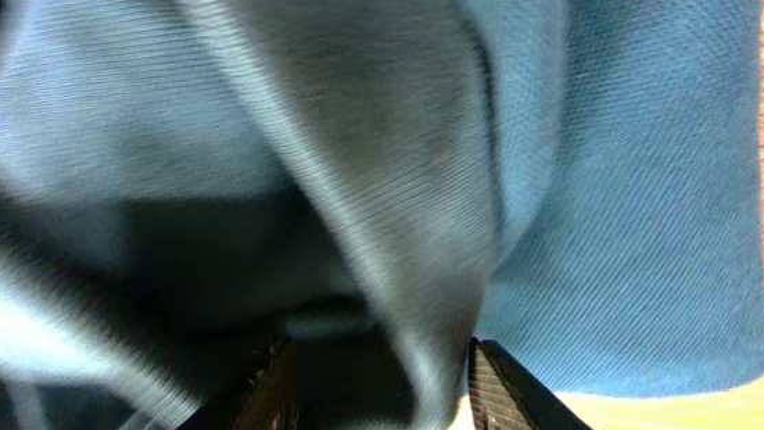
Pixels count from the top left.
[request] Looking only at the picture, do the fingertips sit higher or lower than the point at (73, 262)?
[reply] lower
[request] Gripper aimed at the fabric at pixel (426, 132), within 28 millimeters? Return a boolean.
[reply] false
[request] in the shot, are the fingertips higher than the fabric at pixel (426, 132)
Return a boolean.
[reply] false
